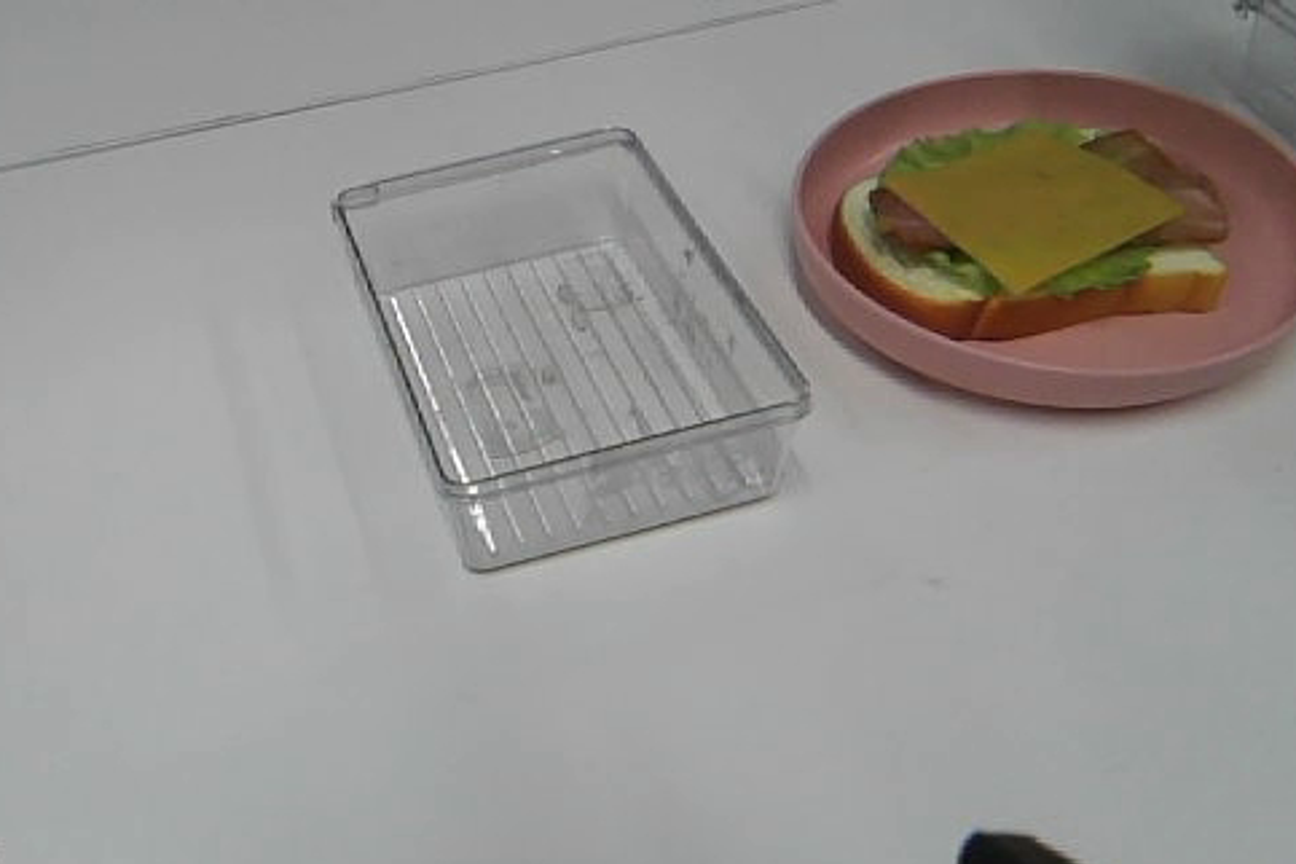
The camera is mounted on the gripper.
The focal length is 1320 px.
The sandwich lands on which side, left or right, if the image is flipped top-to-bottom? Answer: right
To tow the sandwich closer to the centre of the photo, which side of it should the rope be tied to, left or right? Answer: left
